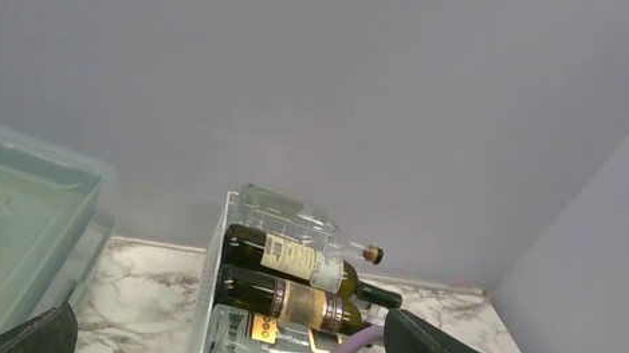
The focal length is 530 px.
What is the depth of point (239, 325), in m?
0.626
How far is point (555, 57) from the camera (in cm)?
83.4
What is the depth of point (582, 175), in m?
1.016
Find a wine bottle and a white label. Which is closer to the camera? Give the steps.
Wine bottle: pixel (259, 293), depth ≈ 68.5 cm
White label: pixel (286, 257), depth ≈ 75.8 cm
Depths: 68.5 < 75.8
Closer to the camera: wine bottle
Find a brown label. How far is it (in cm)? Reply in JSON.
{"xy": [263, 326], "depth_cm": 63.1}
